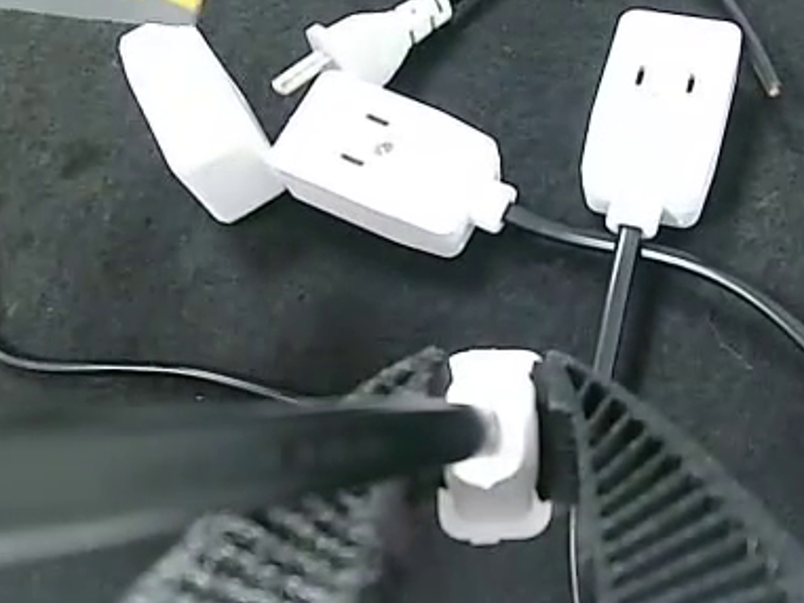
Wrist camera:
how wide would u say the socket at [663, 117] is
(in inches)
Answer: Maybe 1.2 inches.
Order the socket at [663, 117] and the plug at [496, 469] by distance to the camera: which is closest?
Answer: Going with the plug.
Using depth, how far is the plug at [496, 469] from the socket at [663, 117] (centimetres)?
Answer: Just about 11.6 centimetres.
